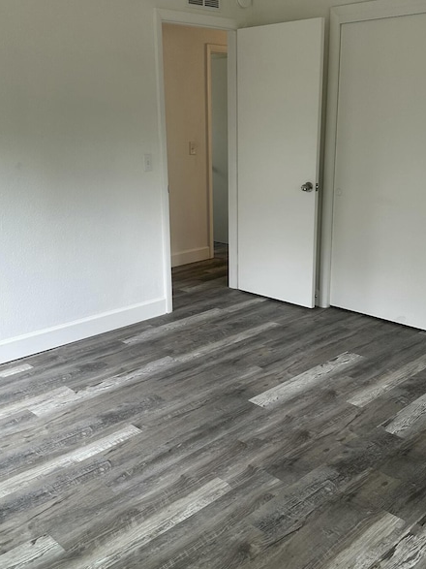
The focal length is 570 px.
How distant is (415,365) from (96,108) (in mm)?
2626

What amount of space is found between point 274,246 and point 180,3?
1.96 meters

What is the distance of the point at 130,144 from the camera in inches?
158

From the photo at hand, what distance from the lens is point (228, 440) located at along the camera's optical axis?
107 inches

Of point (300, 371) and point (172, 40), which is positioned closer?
point (300, 371)

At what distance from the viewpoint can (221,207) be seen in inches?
272

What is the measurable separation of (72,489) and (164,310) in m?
2.19

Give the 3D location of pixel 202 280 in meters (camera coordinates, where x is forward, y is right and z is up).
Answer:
(5.39, -0.09, 0.04)

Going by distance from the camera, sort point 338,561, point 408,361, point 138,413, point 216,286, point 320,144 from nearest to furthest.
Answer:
point 338,561 → point 138,413 → point 408,361 → point 320,144 → point 216,286

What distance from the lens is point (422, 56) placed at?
11.9 ft

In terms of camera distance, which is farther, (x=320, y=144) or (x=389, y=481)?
(x=320, y=144)

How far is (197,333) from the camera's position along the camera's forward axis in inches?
159

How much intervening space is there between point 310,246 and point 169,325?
123cm

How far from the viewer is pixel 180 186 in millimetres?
5807

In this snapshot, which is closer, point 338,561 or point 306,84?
point 338,561

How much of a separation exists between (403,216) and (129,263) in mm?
1986

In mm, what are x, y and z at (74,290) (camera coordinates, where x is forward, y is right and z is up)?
(3909, -948, -38)

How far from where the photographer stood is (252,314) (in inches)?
174

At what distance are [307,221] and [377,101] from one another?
3.25 feet

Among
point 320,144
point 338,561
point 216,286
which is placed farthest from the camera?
point 216,286

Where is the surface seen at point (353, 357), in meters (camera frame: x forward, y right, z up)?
(3.60, 0.89, -0.46)

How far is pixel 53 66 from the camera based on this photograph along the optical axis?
11.5 ft

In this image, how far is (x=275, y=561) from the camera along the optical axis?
6.50 feet
